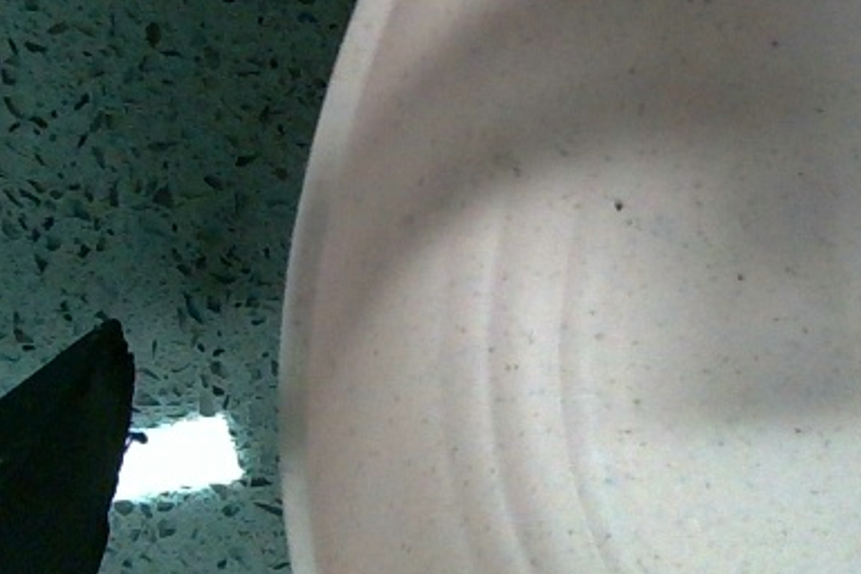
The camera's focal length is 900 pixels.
fingertip-to-cream-beige plate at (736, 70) distance	4cm
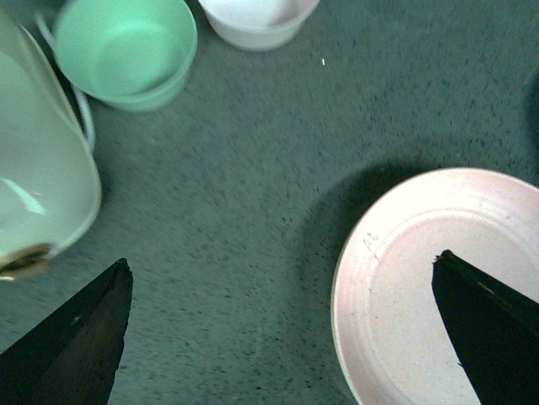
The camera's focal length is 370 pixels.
fingertip-to-pink plate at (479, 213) distance	28cm
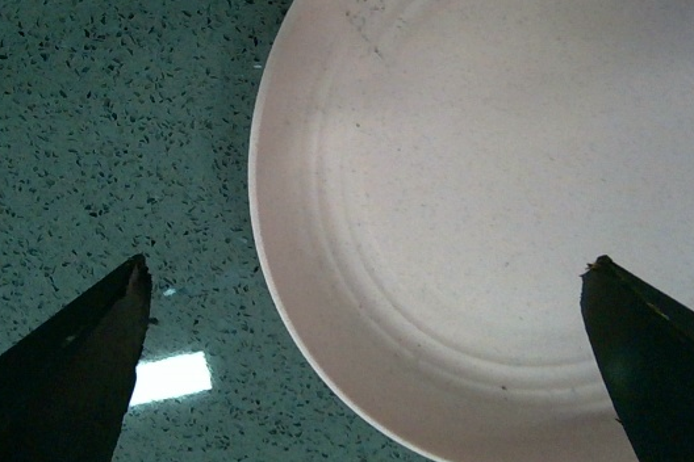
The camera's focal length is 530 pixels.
fingertip-to-cream-beige plate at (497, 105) distance	11cm
